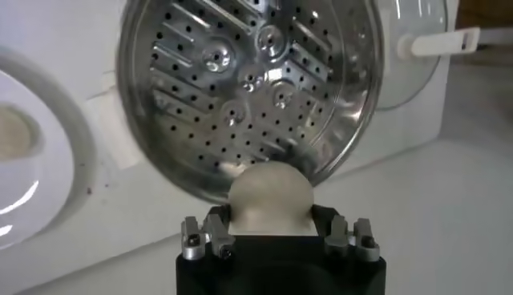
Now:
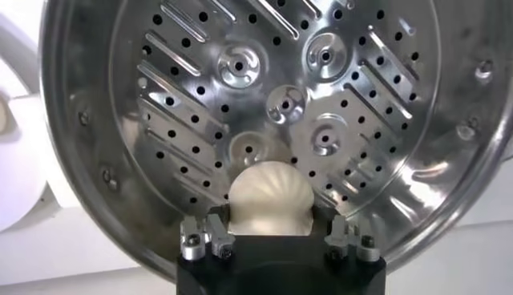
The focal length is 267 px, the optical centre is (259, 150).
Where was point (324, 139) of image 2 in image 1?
[280, 97]
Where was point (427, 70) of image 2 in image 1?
[334, 39]
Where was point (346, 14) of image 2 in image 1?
[277, 12]
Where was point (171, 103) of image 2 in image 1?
[175, 89]
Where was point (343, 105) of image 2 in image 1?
[288, 71]
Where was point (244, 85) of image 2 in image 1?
[222, 69]
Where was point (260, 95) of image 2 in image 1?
[234, 74]
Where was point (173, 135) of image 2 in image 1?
[180, 111]
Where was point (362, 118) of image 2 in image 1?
[302, 77]
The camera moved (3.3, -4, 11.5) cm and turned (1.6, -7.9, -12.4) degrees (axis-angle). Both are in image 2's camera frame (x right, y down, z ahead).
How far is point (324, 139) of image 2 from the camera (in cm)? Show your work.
Match in image 1: (280, 97)
Lens distortion: small
Without the rotation = (280, 97) rotated by (-1.6, 7.9, 12.4) degrees = (328, 113)
Parallax in y = 113 − 139 = -26 px
Pixels from centre = 113 − 150 = -37 px
Depth = (focal length × move down − pixels from centre × move ahead) / parallax = (267 × (-4) − (-37) × 11.5) / (-26) = (-1068 − (-425.5)) / (-26) = -642.5 / (-26) = 24.7 cm
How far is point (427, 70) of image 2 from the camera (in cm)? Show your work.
Match in image 1: (334, 39)
Lens distortion: small
Without the rotation = (334, 39) rotated by (-1.6, 7.9, 12.4) degrees = (397, 65)
Parallax in x = 397 − 427 = -30 px
Pixels from centre = 397 − 259 = 138 px
Depth = (focal length × move right − pixels from centre × move ahead) / parallax = (267 × 3.3 − 138 × 11.5) / (-30) = (881.1 − 1587) / (-30) = -705.9 / (-30) = 23.5 cm
